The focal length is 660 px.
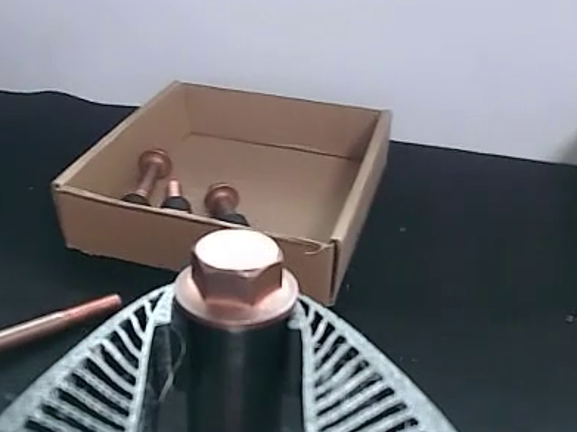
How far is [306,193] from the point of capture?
0.42m

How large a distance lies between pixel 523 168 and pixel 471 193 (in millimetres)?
56

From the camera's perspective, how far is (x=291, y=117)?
458 mm

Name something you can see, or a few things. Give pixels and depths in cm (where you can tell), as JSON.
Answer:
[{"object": "cardboard box", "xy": [180, 246]}, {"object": "black sleeve", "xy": [236, 397], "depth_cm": 12.1}]

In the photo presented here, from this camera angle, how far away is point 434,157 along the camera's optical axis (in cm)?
47.1

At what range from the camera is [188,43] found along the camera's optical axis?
0.48 m

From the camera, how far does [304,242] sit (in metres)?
0.31

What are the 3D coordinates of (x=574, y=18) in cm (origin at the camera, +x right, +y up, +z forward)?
(17.4, 12.1, 41.3)

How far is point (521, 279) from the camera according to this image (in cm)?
35.6

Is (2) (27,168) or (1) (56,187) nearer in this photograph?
(1) (56,187)

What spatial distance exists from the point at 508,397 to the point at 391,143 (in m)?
0.24

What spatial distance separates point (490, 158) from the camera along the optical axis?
473 mm

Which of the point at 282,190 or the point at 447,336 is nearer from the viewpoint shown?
the point at 447,336

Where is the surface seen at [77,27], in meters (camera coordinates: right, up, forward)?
(-0.160, 0.143, 0.500)

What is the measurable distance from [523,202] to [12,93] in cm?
40.9

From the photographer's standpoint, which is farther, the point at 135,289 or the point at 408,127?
the point at 408,127

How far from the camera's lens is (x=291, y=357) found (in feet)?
0.40
